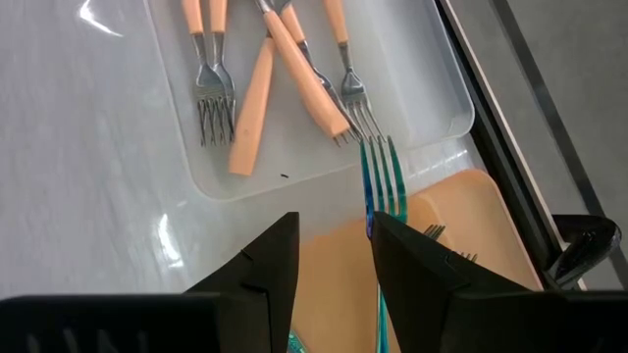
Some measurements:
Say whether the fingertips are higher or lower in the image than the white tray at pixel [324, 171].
lower
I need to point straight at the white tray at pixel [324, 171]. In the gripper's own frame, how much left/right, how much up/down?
left by 0.002 meters; down by 0.030 meters
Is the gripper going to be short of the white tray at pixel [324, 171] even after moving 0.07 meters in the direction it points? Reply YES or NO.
YES
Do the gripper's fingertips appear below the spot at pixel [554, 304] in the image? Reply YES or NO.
NO
